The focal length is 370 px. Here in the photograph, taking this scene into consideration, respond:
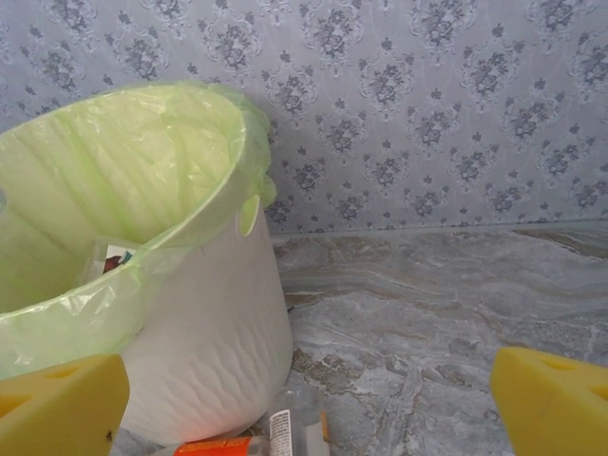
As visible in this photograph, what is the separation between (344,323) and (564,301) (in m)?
0.27

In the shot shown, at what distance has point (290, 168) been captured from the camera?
0.54 m

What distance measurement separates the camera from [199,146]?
381mm

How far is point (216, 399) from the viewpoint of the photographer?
321mm

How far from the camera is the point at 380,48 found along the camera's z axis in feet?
1.36

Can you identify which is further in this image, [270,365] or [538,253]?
[538,253]

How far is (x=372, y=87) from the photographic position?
446 millimetres

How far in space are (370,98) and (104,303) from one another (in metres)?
0.38

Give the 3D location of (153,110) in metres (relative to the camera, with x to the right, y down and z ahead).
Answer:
(-0.150, -0.116, 0.364)

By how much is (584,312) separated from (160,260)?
0.49 metres

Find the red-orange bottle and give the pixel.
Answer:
(209, 446)

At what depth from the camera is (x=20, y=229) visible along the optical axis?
1.147ft

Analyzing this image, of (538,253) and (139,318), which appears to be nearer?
(139,318)

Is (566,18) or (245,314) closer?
(245,314)

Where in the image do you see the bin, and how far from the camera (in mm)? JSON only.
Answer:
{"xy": [190, 313], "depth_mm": 233}

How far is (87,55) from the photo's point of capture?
44.8 cm

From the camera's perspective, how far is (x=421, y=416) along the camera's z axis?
1.276 ft

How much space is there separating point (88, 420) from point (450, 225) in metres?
0.58

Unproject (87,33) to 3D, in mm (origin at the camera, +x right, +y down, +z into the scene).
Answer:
(-255, -228, 430)
